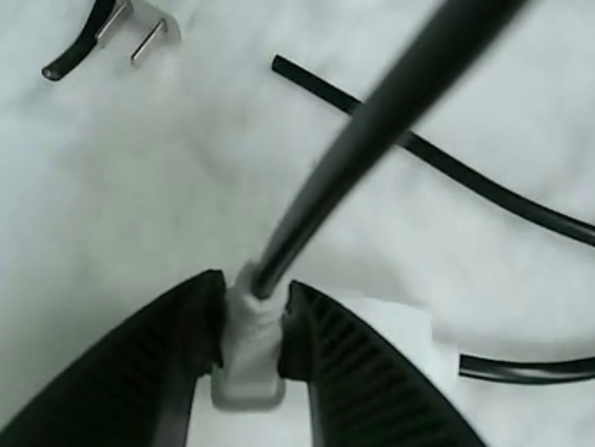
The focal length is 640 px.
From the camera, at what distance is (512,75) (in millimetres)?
185

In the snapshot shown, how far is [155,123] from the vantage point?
0.183 m

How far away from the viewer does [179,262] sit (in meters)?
0.174

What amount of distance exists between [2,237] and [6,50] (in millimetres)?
57

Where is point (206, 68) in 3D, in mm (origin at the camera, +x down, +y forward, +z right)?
(-45, 187, -27)

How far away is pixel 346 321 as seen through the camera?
12.1 centimetres

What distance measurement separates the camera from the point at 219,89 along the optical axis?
18.6 cm

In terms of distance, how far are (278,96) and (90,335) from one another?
0.275ft

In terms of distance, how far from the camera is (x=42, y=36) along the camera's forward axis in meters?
0.191

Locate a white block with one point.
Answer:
[392, 325]

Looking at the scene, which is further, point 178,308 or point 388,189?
point 388,189

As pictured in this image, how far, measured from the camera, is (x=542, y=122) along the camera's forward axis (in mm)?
182

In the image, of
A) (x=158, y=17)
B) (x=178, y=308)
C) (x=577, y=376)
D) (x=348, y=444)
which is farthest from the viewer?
(x=158, y=17)

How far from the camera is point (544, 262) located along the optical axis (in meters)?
0.172

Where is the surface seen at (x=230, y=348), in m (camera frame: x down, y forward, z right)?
(0.024, 0.125, -0.013)

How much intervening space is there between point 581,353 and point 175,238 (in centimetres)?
11.0

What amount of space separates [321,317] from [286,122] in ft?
0.250

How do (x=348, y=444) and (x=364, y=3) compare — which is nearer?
(x=348, y=444)
